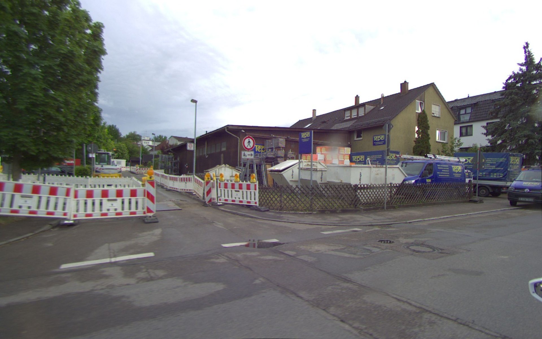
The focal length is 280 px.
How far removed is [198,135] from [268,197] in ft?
62.4

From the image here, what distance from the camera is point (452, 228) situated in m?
7.77

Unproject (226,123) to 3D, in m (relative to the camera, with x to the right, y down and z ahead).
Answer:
(-3.90, -3.88, 23.38)

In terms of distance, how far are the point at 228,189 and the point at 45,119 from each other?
262 inches

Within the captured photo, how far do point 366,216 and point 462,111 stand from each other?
3652cm

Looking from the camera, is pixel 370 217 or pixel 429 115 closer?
pixel 370 217

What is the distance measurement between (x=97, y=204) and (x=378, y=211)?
42.0 feet

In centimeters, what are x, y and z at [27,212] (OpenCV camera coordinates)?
(-698, 111, 789)

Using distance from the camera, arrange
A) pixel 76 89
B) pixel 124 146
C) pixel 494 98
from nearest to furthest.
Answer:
pixel 76 89, pixel 494 98, pixel 124 146

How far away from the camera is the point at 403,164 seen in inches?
668

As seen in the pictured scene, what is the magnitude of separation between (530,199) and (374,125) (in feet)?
46.4

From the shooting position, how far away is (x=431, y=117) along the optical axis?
100 feet

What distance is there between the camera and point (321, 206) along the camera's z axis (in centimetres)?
1118

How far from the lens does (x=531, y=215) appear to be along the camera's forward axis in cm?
1030

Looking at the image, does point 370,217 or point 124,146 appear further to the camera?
point 124,146

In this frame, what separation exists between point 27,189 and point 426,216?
13138 millimetres

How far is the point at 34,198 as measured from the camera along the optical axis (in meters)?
10.3

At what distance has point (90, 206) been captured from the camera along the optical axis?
12590 millimetres

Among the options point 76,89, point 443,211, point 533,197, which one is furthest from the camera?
point 533,197

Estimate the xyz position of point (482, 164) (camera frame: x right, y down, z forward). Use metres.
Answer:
(14.78, -0.48, 19.57)

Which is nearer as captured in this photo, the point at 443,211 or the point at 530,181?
the point at 443,211

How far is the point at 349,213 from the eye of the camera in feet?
35.3

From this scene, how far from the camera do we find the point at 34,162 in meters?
9.10
